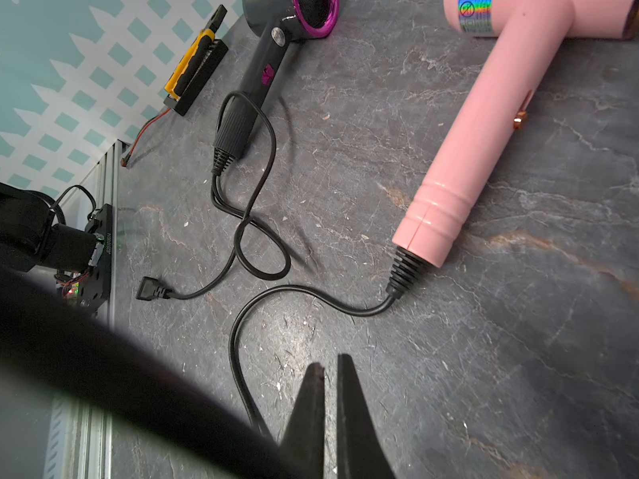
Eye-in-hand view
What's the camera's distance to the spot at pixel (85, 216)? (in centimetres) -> 55.5
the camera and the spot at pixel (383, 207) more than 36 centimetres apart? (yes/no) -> no
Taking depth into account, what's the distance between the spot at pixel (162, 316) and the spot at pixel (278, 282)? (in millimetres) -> 168
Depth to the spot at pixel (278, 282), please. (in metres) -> 0.245
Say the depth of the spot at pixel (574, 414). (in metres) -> 0.127
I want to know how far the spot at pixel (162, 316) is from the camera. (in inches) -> 12.5
